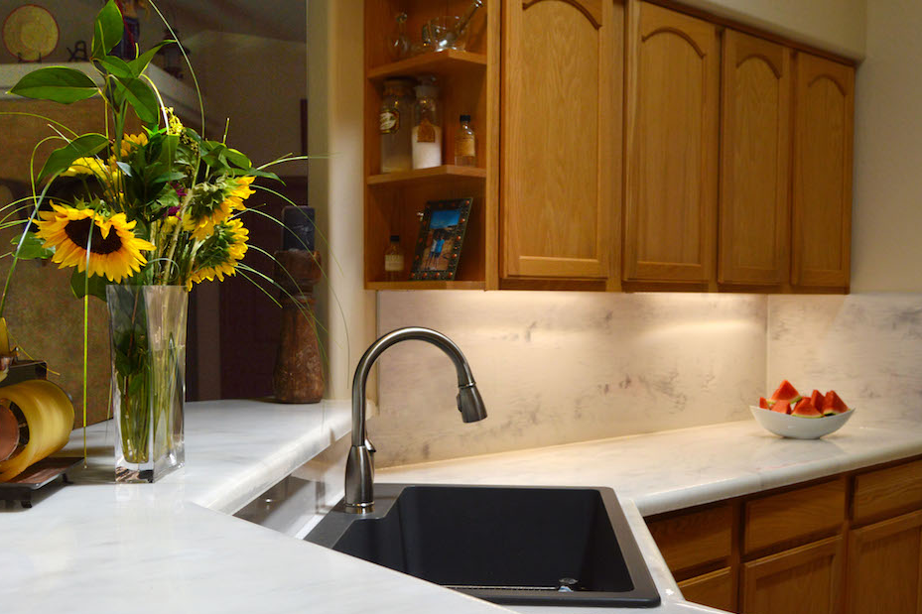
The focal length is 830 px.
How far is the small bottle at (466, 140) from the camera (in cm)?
194.0
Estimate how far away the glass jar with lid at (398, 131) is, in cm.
203.5
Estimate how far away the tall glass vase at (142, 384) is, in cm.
109.1
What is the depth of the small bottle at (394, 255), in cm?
208.6
